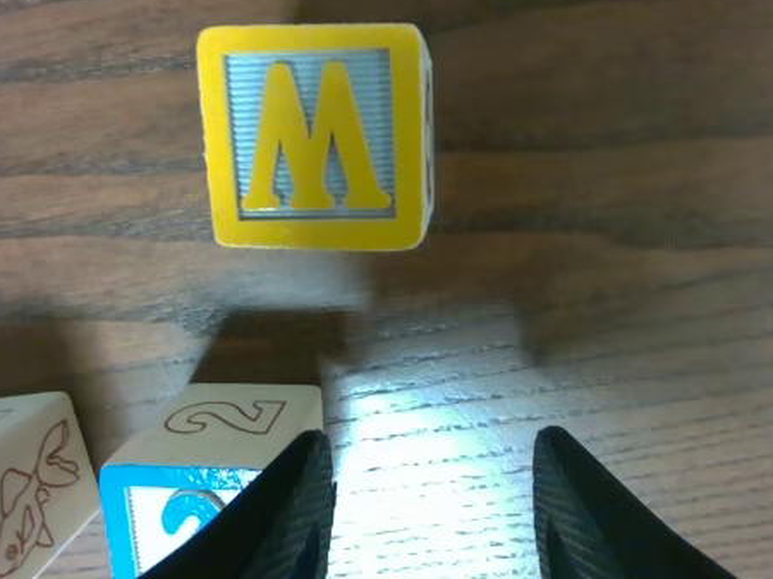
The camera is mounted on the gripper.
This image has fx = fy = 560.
how much to nudge the hand left or right for the block at column 318, row 122
(in inches)
Answer:
0.6 in to the left to line up with the block at column 318, row 122.
